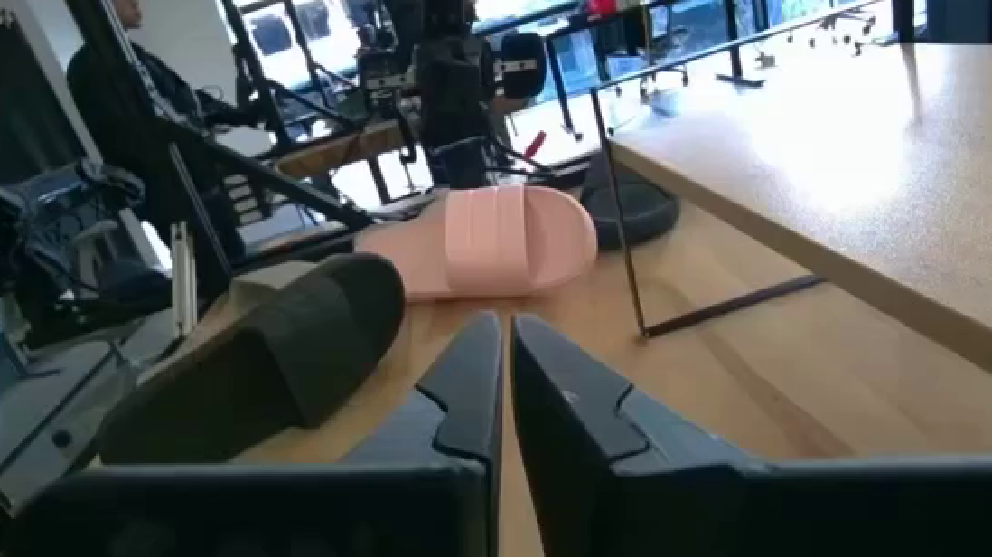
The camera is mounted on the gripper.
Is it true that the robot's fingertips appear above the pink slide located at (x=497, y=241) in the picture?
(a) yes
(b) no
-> (b) no
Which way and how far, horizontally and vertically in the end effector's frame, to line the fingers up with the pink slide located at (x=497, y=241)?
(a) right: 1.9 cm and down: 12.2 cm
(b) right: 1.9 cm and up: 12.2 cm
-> (a) right: 1.9 cm and down: 12.2 cm
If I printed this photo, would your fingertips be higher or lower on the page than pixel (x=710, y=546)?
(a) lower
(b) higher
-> (b) higher
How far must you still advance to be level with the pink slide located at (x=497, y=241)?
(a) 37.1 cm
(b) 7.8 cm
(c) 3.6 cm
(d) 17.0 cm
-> (a) 37.1 cm
